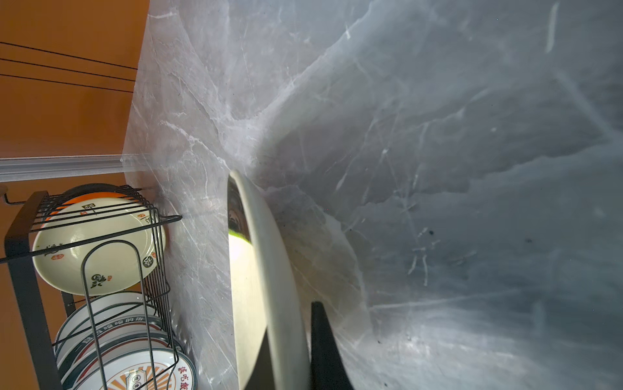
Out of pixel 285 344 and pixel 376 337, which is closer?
pixel 285 344

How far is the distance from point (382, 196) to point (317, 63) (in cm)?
7.5

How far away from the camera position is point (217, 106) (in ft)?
0.665

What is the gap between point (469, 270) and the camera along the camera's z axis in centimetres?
8.4

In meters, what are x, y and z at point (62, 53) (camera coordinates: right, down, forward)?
(-0.394, -0.206, 0.355)

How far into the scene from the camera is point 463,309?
0.087 metres

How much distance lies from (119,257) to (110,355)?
13.6 centimetres

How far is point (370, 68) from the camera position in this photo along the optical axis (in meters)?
0.100

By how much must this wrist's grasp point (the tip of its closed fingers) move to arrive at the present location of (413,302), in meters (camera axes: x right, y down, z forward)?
(0.051, -0.002, 0.006)

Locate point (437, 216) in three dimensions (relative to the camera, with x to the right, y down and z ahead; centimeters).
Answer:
(5.4, 1.1, 8.9)

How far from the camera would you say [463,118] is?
7.9 centimetres

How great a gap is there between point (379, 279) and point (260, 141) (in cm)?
11.7

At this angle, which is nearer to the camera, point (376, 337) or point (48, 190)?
point (376, 337)

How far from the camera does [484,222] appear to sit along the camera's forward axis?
78 millimetres

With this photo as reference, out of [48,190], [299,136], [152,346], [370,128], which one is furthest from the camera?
[48,190]

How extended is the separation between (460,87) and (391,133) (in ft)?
0.091

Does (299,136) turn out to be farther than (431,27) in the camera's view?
Yes

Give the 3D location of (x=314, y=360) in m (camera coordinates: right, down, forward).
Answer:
(0.003, 0.047, 0.064)

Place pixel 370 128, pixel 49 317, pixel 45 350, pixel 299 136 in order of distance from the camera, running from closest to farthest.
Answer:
pixel 370 128 < pixel 299 136 < pixel 45 350 < pixel 49 317

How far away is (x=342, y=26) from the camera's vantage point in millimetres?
106

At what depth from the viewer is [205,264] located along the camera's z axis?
0.282m

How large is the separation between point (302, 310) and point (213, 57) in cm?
21.2

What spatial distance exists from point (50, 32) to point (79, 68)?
0.234 ft

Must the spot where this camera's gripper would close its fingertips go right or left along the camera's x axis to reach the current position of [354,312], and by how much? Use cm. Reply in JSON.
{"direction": "right", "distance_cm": 3.0}

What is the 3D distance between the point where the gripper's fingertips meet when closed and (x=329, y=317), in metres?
0.054

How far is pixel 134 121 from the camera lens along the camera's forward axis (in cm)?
46.9

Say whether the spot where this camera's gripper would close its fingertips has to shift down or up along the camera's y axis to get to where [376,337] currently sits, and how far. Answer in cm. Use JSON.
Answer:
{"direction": "down", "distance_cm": 2.4}
